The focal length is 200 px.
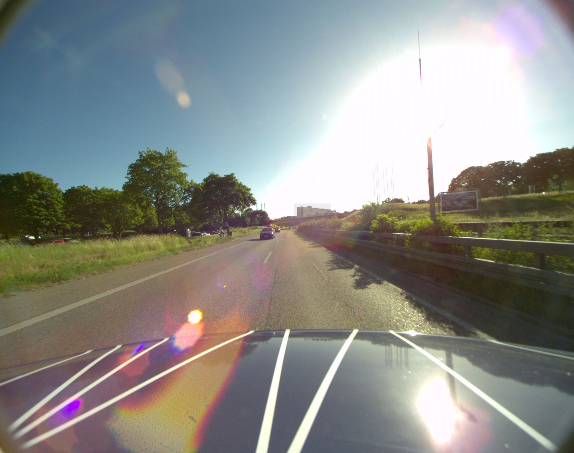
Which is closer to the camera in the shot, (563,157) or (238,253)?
(238,253)

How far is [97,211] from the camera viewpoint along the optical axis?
39793mm

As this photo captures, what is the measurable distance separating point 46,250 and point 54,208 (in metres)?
48.1

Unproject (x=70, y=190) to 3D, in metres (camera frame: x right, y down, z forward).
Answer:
(-56.28, -9.90, 52.08)

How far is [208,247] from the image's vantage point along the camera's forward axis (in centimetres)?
1810

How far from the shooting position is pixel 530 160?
182 feet

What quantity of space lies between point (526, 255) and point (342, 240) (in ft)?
32.5

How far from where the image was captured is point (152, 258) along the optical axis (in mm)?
11181

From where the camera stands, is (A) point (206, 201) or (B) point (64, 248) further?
(A) point (206, 201)

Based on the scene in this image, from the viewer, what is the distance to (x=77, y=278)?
23.1 ft

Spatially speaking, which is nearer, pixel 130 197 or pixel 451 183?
pixel 130 197

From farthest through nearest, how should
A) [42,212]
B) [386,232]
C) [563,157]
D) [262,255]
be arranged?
1. [563,157]
2. [42,212]
3. [262,255]
4. [386,232]

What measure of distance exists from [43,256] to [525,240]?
19645mm

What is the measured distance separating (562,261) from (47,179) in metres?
74.0

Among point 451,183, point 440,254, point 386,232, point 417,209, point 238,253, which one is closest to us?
point 440,254

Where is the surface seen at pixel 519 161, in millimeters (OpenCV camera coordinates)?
(70691, -20492, 61626)

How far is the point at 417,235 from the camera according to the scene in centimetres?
595

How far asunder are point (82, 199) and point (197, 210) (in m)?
23.9

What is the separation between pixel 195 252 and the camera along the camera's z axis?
15.1 meters

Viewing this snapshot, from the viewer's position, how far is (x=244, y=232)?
179 ft

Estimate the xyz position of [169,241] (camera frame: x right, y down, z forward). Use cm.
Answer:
(-1024, 108, 1738)

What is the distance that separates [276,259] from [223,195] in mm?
29387

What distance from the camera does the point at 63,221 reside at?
46436mm
